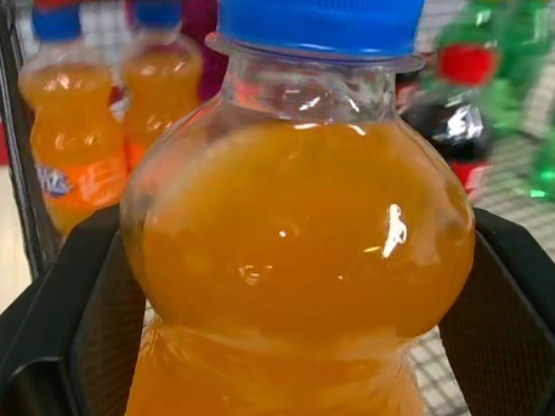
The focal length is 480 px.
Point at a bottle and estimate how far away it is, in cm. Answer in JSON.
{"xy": [301, 240], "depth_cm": 6.6}
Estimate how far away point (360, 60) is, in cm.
6.5
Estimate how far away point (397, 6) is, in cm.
6.3
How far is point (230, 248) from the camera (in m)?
0.066
